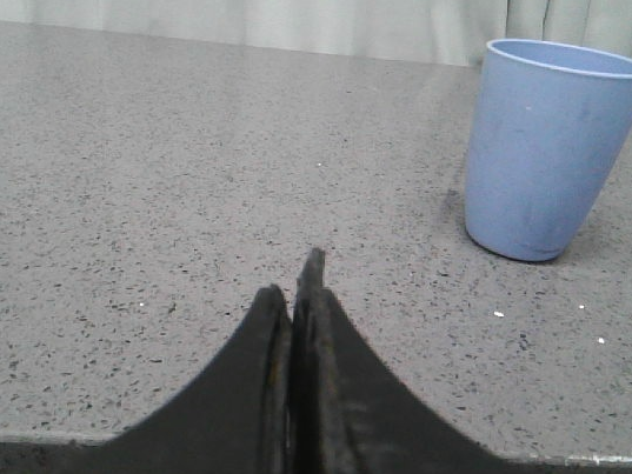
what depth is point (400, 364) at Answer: 233 millimeters
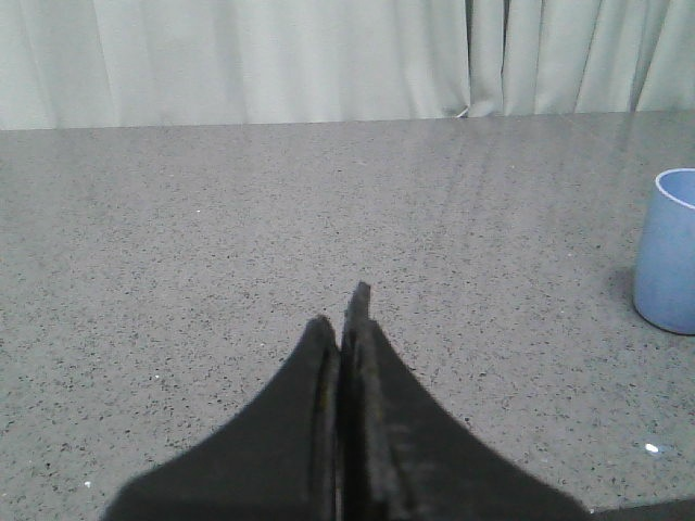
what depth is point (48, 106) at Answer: 755 millimeters
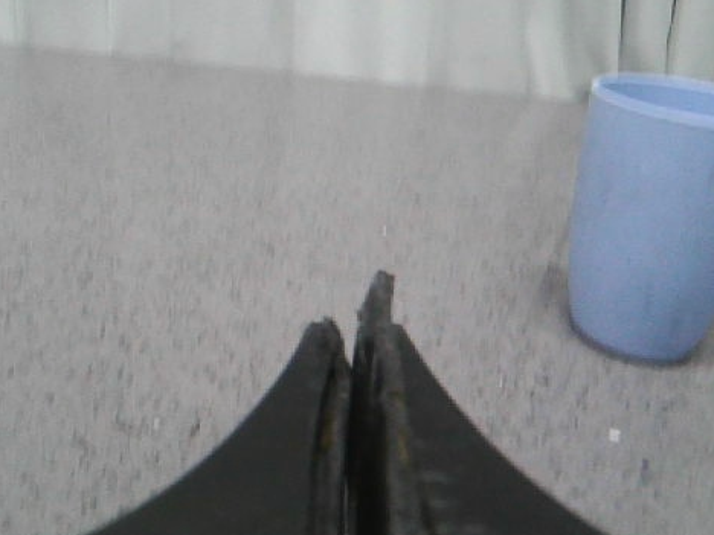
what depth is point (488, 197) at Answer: 485 millimeters
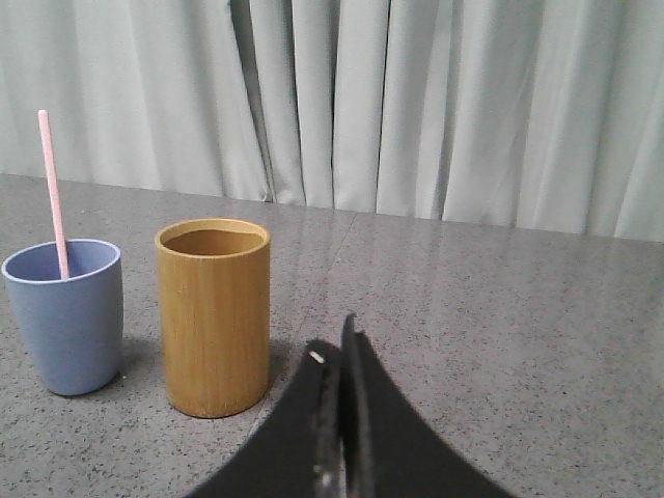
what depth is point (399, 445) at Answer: 72 millimeters
